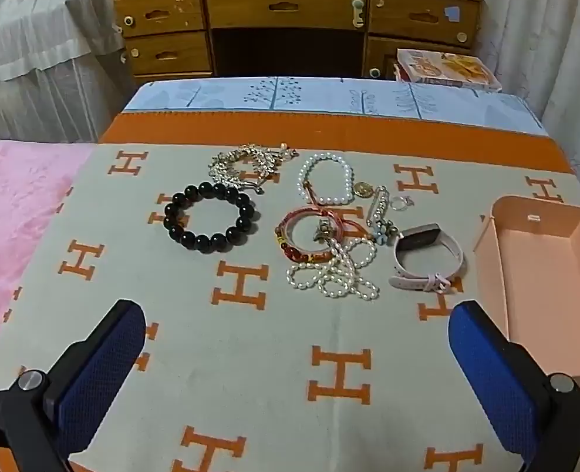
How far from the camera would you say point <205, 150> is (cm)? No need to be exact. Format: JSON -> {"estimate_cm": 43}
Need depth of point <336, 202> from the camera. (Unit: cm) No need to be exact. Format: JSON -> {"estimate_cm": 36}
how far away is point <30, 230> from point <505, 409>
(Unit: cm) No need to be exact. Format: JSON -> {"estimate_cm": 69}
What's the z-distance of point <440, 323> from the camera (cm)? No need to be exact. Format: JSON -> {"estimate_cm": 28}
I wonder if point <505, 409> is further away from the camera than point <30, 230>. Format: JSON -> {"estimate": false}
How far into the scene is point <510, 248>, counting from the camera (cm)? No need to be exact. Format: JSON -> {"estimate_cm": 31}
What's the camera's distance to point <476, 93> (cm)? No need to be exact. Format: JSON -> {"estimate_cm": 51}
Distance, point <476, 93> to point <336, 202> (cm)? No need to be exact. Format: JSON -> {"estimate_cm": 36}
